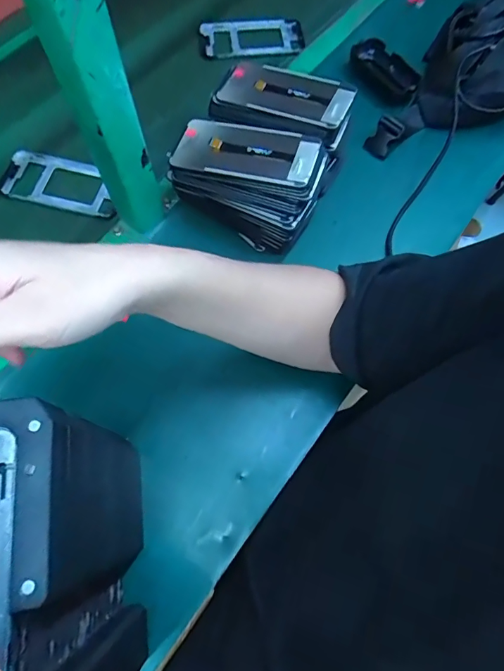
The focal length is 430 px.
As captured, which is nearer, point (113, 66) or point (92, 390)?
point (113, 66)

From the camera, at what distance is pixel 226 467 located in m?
0.429

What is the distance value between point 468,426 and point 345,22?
868 millimetres

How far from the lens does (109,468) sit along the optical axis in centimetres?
32.6

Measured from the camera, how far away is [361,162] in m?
0.571

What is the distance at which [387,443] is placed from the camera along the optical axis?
33.0 cm

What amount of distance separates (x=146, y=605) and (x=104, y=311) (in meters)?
0.304

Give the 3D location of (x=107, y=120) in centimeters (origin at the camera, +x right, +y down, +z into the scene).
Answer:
(-12.5, -18.6, 37.0)

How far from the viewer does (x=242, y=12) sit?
0.858 metres

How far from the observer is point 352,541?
336mm

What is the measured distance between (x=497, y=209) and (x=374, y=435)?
1.368m

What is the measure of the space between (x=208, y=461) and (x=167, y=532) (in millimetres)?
78

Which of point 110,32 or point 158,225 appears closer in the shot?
point 110,32

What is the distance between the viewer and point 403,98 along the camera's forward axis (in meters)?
0.621

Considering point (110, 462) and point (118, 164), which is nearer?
point (110, 462)

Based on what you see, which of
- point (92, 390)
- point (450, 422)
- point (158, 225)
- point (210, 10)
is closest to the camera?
point (450, 422)

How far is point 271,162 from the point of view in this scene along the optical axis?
0.454m

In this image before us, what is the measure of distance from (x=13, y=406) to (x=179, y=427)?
0.688ft

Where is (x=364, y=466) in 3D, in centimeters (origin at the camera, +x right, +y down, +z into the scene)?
(9.2, 10.8, 35.1)

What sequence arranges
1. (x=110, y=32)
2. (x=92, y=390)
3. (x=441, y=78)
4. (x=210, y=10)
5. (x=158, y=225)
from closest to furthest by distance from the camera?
(x=110, y=32) → (x=92, y=390) → (x=158, y=225) → (x=441, y=78) → (x=210, y=10)

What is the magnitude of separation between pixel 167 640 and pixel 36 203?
514 mm

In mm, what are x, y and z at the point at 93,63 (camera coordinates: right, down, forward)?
(-121, -207, 326)

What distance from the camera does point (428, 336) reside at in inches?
11.46
